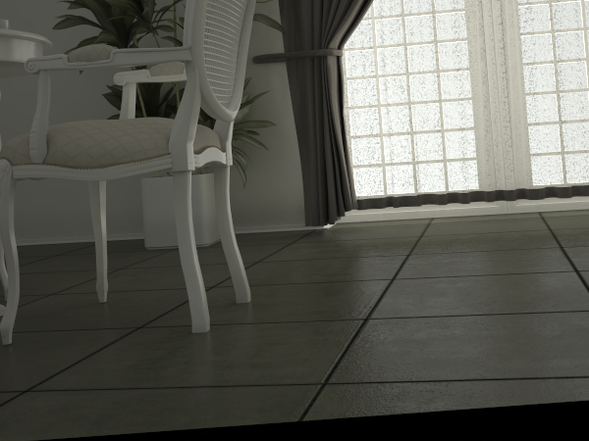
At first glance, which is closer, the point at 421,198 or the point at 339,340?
the point at 339,340

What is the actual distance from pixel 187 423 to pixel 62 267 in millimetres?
2552

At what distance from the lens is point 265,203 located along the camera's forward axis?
4844 mm

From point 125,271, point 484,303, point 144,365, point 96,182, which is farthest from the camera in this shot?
point 125,271

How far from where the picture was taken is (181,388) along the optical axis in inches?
69.5

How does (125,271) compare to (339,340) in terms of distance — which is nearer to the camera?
(339,340)

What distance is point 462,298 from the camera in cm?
245

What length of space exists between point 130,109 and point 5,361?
94 centimetres

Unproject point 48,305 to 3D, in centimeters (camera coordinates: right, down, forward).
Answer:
(-79, 27, 292)

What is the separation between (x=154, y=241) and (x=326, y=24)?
1397 millimetres

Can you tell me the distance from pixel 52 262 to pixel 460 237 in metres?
1.89

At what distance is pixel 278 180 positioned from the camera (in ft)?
15.8

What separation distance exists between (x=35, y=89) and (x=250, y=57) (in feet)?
4.28

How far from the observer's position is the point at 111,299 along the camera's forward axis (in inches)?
115

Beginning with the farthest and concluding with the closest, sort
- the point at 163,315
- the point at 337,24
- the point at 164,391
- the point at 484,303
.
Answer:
the point at 337,24 → the point at 163,315 → the point at 484,303 → the point at 164,391

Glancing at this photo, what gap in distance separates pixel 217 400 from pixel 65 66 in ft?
3.32

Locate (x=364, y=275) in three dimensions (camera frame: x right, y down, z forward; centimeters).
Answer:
(24, 19, 300)

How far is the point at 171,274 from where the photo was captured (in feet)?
11.2

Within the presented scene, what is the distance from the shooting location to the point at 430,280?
110 inches

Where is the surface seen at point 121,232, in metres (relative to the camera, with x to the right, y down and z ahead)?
(-0.98, 0.06, 5.05)

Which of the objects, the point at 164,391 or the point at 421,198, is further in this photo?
the point at 421,198

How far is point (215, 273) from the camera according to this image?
3.34m

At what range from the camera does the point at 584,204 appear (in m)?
4.70
